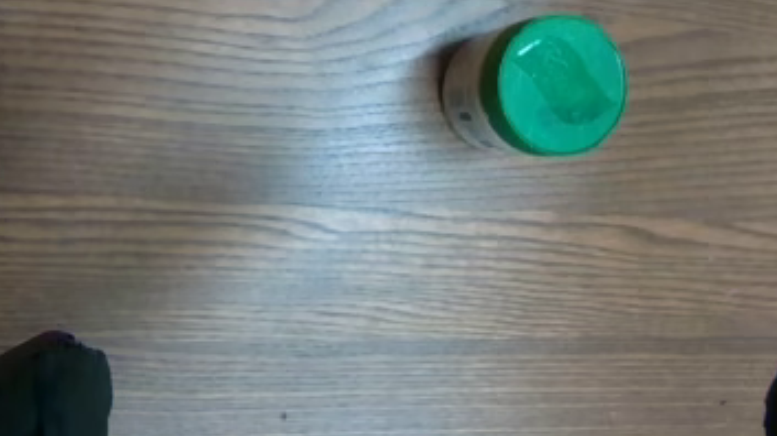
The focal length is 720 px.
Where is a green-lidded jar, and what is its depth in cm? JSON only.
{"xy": [538, 75], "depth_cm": 32.2}
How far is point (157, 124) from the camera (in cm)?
35.8
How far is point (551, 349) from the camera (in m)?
0.417
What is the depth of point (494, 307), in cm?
40.7
